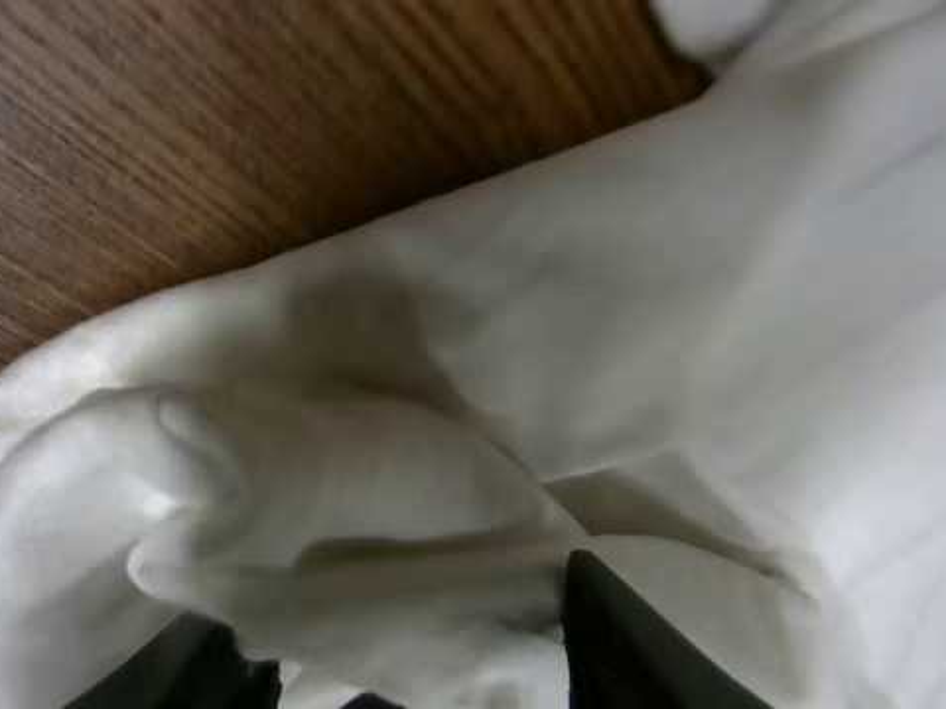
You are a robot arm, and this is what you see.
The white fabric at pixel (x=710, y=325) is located 6.4 cm from the end effector's fingertips.
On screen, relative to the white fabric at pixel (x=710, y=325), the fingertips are lower.
